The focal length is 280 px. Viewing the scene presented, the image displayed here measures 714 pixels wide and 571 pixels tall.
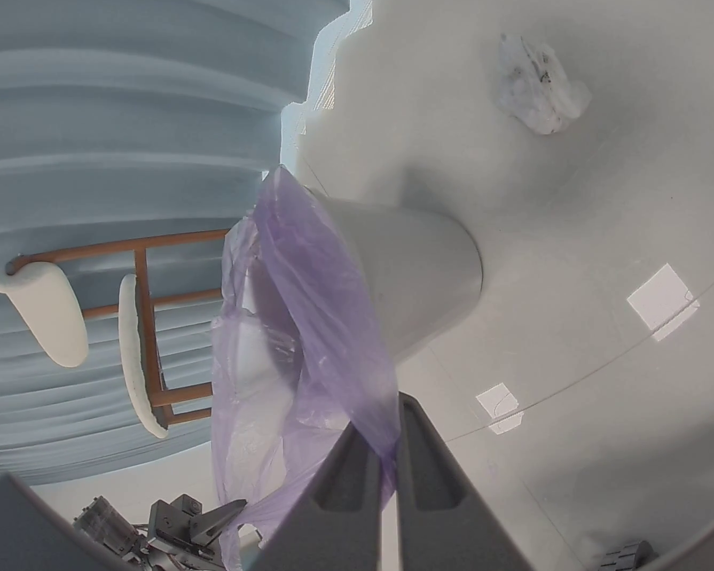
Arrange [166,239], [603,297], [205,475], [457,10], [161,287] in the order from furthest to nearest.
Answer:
[205,475] > [161,287] > [166,239] > [457,10] > [603,297]

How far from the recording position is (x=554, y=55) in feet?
0.682

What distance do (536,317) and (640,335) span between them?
11.7 centimetres

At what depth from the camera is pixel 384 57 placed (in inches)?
15.11

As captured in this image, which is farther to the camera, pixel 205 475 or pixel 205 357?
pixel 205 475

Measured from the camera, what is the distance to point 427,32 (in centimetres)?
32.0

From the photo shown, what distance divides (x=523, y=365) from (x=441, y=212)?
0.226 m

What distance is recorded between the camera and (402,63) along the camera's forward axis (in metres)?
0.363

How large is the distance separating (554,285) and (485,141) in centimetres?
20.0

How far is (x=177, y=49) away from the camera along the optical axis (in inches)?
14.41

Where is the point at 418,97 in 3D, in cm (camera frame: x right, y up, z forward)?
(8.9, 28.6, 35.8)

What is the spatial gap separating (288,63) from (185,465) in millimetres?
3932

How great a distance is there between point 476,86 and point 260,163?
21.93 inches

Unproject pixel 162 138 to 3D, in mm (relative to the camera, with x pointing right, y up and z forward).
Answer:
(-438, 309, 498)

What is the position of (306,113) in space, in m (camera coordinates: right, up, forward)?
(-0.121, 0.380, 0.551)

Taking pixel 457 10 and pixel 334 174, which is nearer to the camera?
pixel 457 10

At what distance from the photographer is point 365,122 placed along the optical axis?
43.4cm

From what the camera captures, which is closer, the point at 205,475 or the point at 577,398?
the point at 577,398

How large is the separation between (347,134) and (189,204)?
0.439 metres

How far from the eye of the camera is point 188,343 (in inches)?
45.21

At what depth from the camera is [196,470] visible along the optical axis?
2789 mm

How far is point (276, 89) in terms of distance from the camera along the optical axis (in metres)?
0.524

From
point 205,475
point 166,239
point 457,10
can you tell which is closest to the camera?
point 457,10
